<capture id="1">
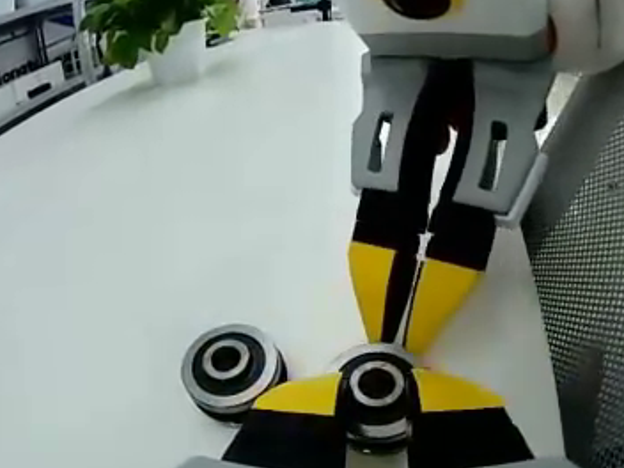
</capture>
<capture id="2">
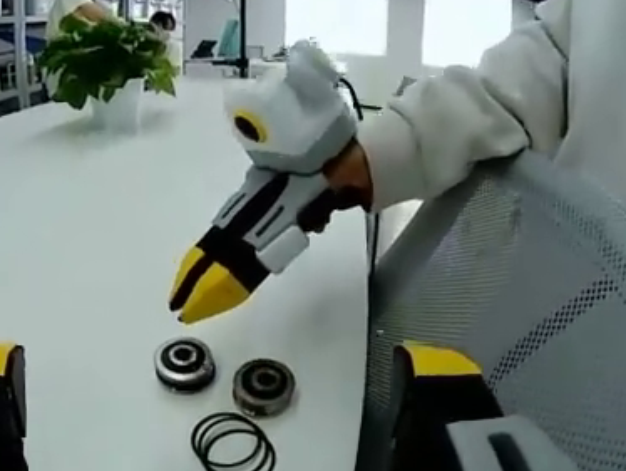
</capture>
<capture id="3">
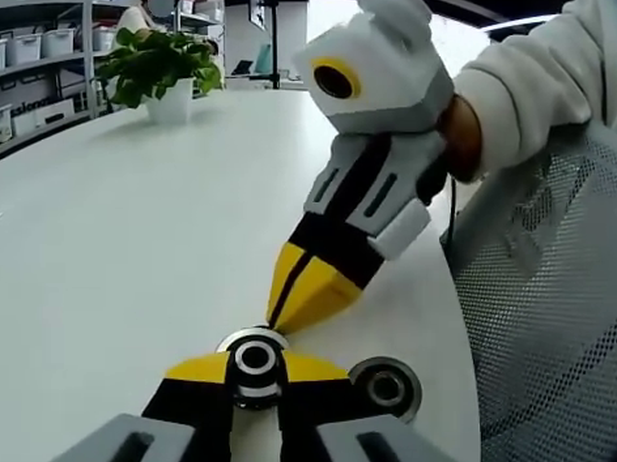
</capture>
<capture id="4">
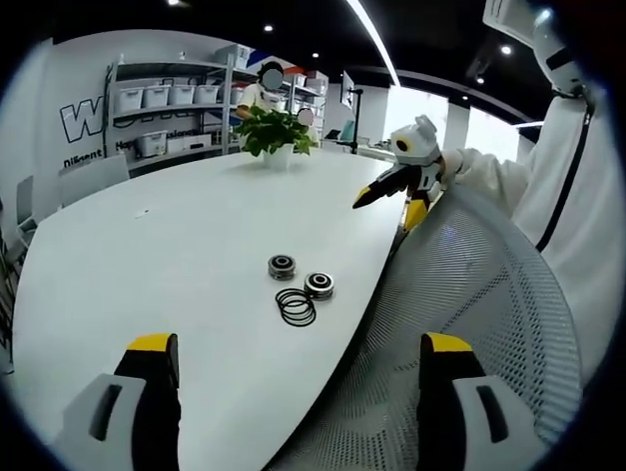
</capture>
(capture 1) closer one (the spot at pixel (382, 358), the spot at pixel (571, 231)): the spot at pixel (382, 358)
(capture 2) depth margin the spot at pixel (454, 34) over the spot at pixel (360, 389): 422.5 centimeters
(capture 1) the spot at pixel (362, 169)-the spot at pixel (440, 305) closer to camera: the spot at pixel (440, 305)
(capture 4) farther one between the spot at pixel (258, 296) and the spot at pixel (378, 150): the spot at pixel (378, 150)
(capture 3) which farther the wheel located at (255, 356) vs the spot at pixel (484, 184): the spot at pixel (484, 184)
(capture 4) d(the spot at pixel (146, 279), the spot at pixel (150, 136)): 218.6 centimeters
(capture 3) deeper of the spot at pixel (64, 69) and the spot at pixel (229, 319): the spot at pixel (64, 69)
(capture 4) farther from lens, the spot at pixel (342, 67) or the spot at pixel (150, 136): the spot at pixel (342, 67)
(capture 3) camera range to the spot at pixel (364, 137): 16.5 centimeters
